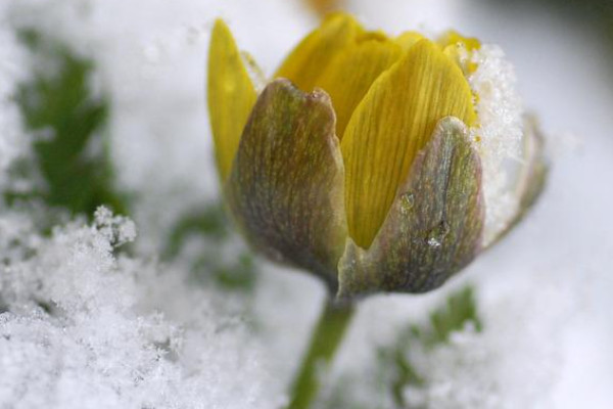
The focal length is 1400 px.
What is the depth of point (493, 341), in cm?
12.4
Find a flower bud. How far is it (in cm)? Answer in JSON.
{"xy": [371, 154], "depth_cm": 9.6}
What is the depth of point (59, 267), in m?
0.10
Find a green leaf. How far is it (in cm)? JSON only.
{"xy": [66, 133], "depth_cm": 11.6}
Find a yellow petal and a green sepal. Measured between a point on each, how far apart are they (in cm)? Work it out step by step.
Yellow petal: at (396, 132), depth ≈ 9.6 cm
Green sepal: at (291, 181), depth ≈ 9.7 cm
Difference across the image ≈ 0.8 cm
Depth difference = 9.7 - 9.6 = 0.1 cm
Straight-line distance = sqrt(difference across the image^2 + depth difference^2) = sqrt(0.8^2 + 0.1^2) = 0.8 cm
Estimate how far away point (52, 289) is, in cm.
9.8
